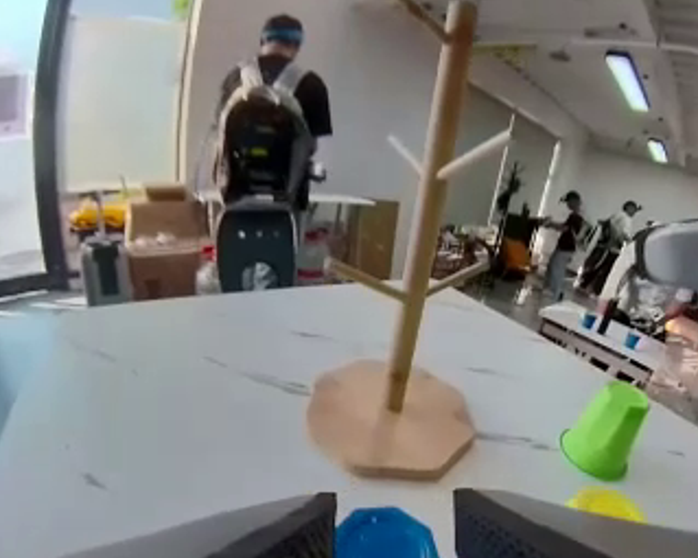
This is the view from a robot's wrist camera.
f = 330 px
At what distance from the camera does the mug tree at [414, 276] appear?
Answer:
0.8 feet.
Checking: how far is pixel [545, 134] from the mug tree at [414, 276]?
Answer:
18.6 feet.
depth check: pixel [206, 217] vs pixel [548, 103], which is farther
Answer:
Pixel [548, 103].
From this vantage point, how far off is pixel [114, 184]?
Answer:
7.3 feet.
